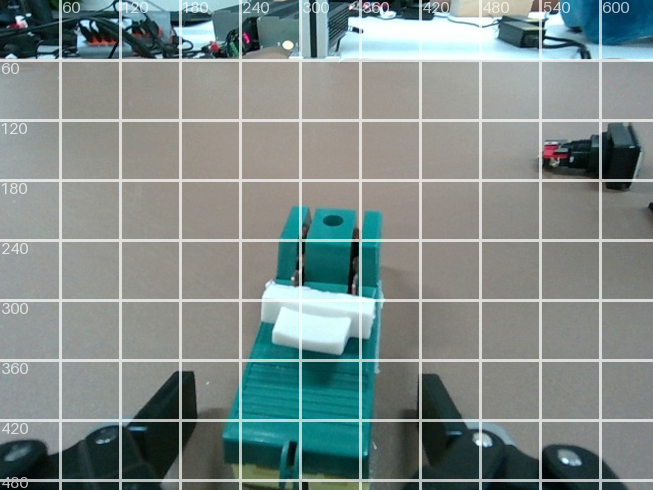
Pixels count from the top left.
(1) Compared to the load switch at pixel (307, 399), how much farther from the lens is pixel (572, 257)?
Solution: 0.103 meters.
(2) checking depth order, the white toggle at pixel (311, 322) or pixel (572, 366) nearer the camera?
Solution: The white toggle at pixel (311, 322).
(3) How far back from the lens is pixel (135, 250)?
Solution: 0.238 meters.
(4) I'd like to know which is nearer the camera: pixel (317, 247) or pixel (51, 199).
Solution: Pixel (317, 247).
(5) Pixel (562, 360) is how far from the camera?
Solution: 0.170 meters.
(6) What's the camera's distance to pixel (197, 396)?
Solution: 0.159 meters.
